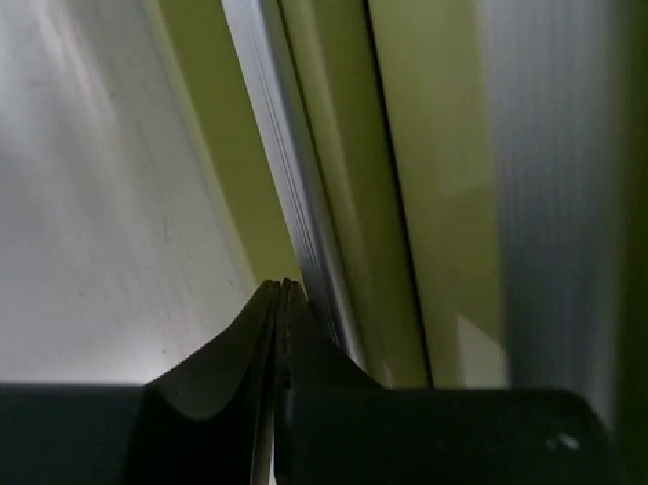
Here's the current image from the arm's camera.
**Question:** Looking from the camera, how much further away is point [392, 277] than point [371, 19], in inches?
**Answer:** 1 inch

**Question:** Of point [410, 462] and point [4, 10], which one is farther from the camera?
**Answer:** point [4, 10]

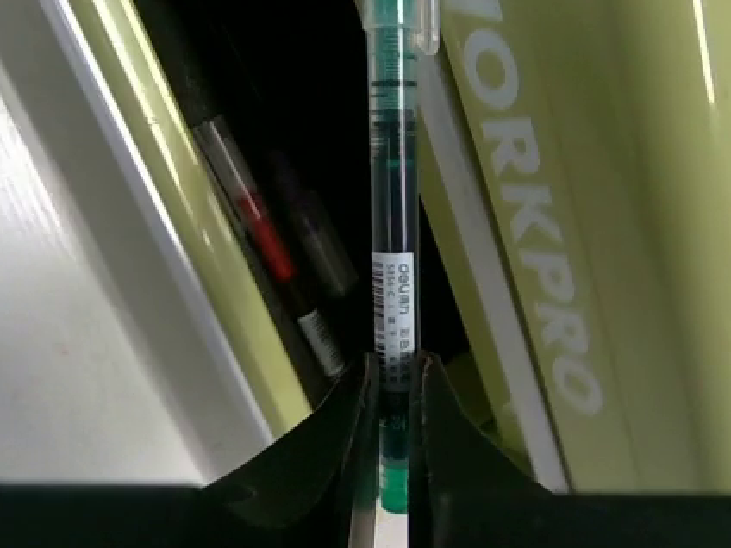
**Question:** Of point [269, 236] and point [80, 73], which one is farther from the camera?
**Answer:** point [269, 236]

